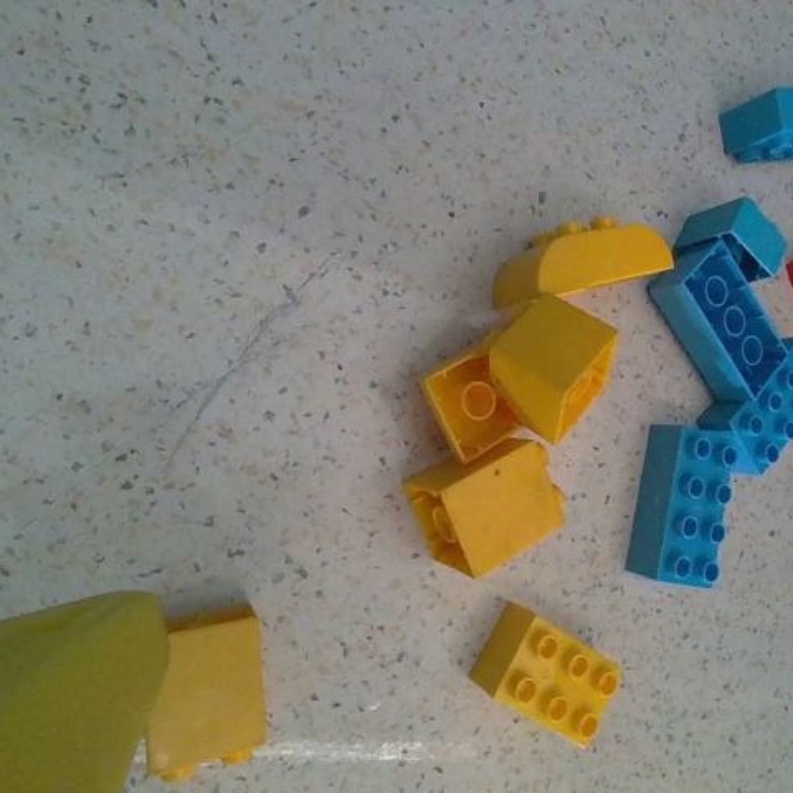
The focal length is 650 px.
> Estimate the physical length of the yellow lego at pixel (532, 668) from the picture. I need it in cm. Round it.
approximately 5 cm
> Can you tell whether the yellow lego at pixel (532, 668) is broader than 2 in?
no
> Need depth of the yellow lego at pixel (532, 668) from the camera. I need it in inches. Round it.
approximately 9 in
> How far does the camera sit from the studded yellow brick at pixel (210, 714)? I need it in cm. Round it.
approximately 18 cm
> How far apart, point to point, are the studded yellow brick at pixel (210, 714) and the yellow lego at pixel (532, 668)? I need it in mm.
approximately 105 mm
